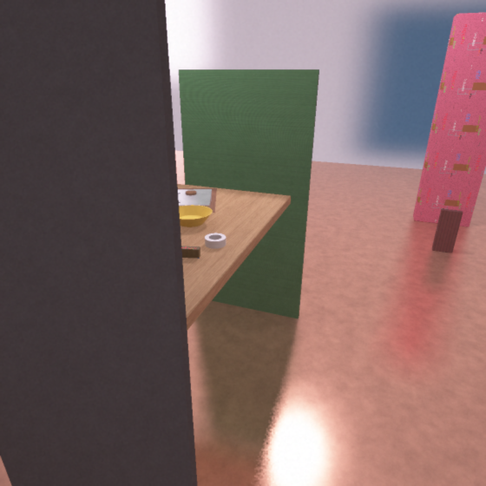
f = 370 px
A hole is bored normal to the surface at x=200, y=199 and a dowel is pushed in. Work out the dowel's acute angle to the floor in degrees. 90°
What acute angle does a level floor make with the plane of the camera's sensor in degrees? 66°
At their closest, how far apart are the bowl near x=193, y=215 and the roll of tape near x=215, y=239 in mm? 83 millimeters
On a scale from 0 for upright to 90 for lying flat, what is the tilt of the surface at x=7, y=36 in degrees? 0°
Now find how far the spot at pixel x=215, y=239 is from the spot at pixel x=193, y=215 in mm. 184 millimeters
